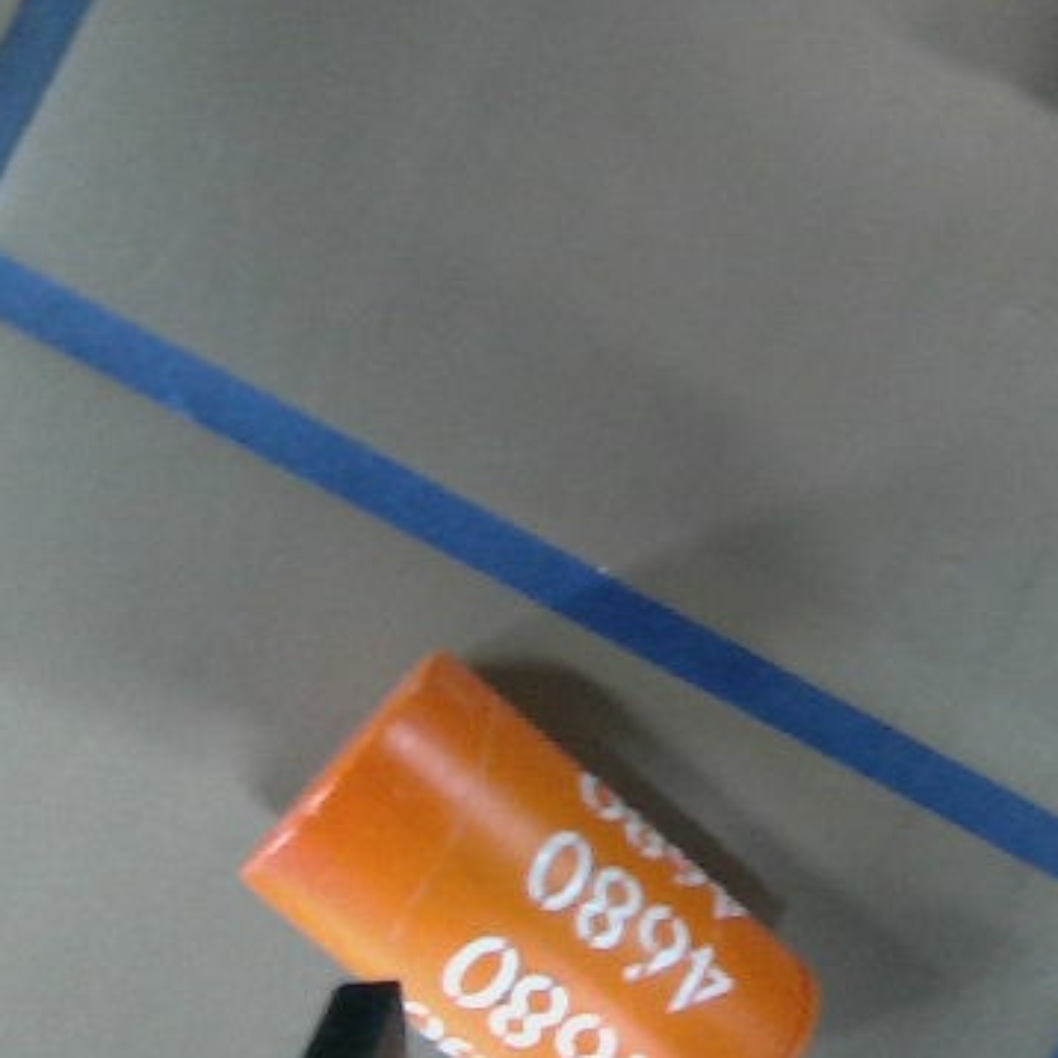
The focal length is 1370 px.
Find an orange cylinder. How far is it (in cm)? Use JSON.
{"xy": [574, 961], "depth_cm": 19.4}
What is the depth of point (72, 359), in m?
0.227
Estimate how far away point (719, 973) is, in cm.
20.1
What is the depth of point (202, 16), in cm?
22.6
